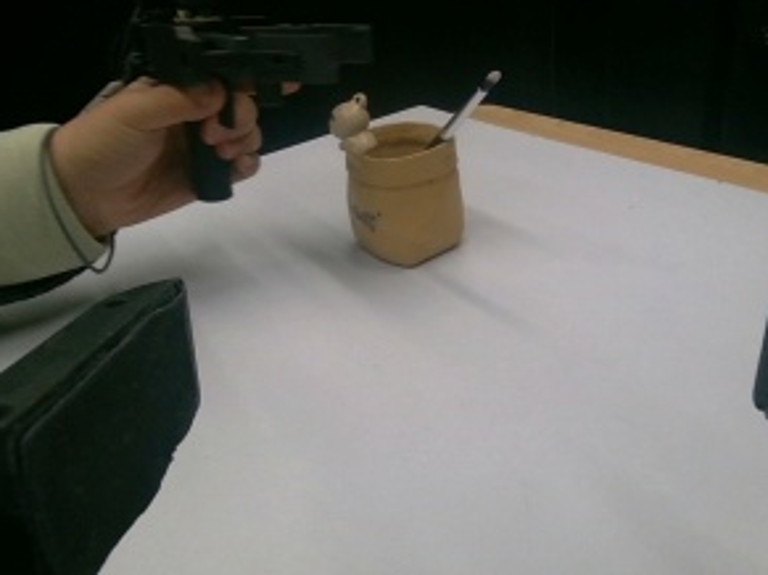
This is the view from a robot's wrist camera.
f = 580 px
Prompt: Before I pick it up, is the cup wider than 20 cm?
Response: No

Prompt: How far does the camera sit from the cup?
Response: 35.8 cm

